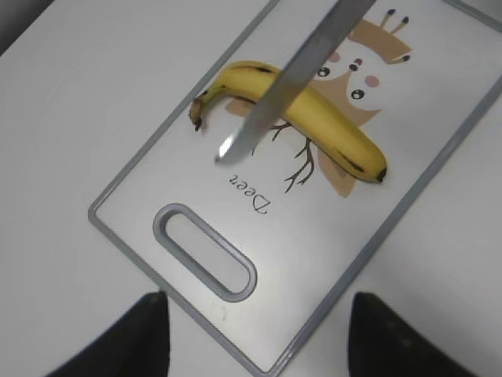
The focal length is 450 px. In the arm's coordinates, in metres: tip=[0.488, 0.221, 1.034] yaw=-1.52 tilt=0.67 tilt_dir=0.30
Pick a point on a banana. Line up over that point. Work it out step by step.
Banana: at (245, 80)
Going straight down, the gripper lands at: (312, 334)
Offset right in the image ≈ -0.051 m
Offset up in the image ≈ 0.214 m
Image right, in the arm's axes = (cos(yaw), sin(yaw)) = (cos(-1.52), sin(-1.52)) = (0.051, -0.999)
Image up, in the arm's axes = (-sin(yaw), cos(yaw)) = (0.999, 0.051)
Move = offset right * image right + offset up * image up = -0.051 * (0.051, -0.999) + 0.214 * (0.999, 0.051) = (0.211, 0.062) m
Goal = tip + move = (0.488, 0.221) + (0.211, 0.062) = (0.699, 0.283) m
Length of the move = sqrt(0.211^2 + 0.062^2) = 0.220 m
Lined up before moving (within 0.02 m)? 0.220 >= 0.02, so no
